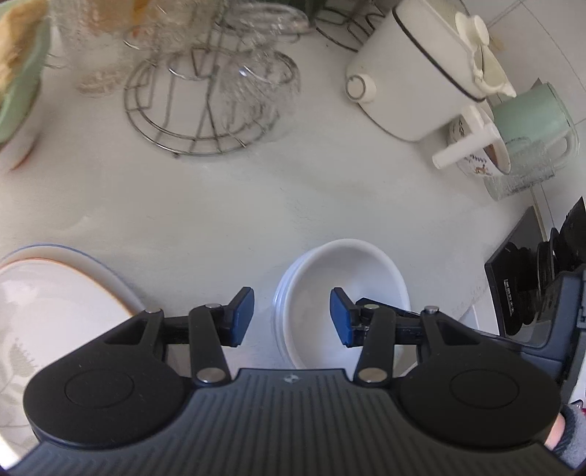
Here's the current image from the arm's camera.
**which is nearer, the point at <122, 254> or the point at <289, 257>
Answer in JSON.**
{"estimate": "point at <122, 254>"}

**distance camera the point at <104, 204>
I need it in cm. Answer in JSON.**
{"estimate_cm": 19.3}

**How far does the point at <249, 8> lie from the point of view of this shot? I need it in cm. Answer in JSON.**
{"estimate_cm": 15.0}

